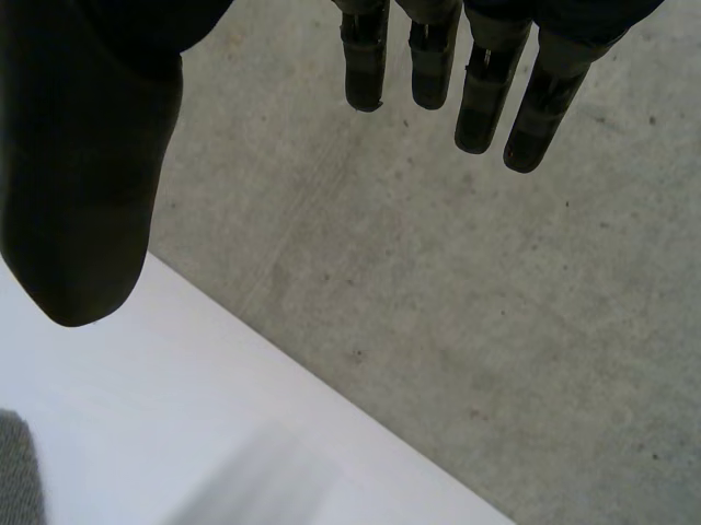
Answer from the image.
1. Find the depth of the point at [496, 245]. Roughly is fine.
25 inches
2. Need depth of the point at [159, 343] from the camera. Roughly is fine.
23 inches
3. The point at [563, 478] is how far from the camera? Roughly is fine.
25 inches
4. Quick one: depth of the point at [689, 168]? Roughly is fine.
23 inches
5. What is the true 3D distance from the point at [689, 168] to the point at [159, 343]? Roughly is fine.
30 inches
